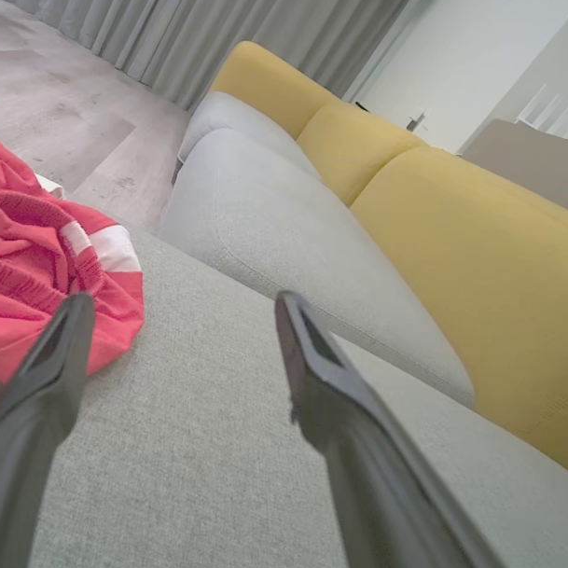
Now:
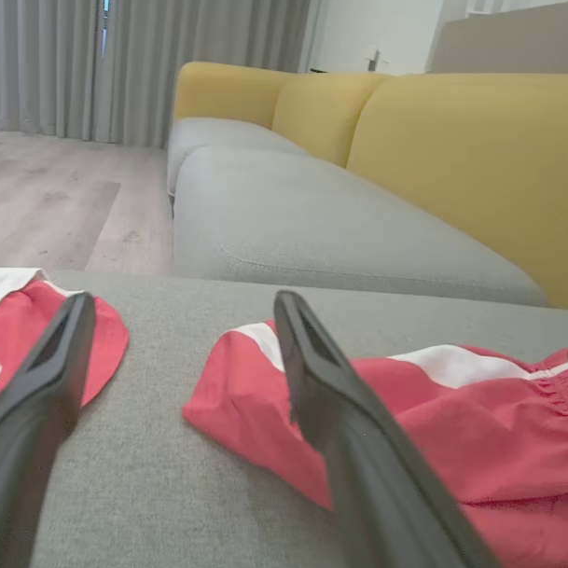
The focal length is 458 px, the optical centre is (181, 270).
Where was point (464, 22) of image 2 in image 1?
[510, 126]
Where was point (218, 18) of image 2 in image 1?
[294, 12]
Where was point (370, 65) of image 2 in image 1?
[410, 124]
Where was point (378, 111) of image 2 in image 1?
[401, 171]
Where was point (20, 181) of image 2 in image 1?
[40, 80]
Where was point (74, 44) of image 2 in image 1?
out of view
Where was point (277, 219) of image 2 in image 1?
[278, 231]
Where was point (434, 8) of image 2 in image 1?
[491, 100]
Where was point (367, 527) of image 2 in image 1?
on the gripper
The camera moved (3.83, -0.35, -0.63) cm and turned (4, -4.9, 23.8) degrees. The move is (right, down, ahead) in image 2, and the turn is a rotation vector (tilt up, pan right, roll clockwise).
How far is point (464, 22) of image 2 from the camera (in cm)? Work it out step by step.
Same point in image 1: (510, 126)
Lens distortion: too large to triangulate
Depth by eye ≈ 156.7 cm
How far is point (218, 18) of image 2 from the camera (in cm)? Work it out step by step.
Same point in image 1: (294, 12)
Lens distortion: small
Corrected for the turn = (294, 12) rotated by (-4, 4.9, -23.8) degrees = (224, 18)
Shift in x = 224 - 218 = 6 px, too small to triangulate
Depth by eye ≈ 336.4 cm
